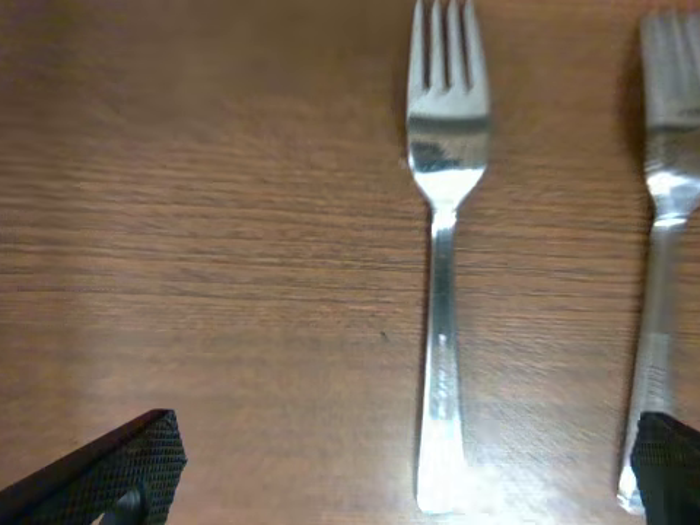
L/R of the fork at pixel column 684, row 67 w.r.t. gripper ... right
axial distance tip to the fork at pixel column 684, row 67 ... 10.4cm
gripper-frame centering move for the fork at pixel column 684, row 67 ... 9.7cm right, 6.5cm up
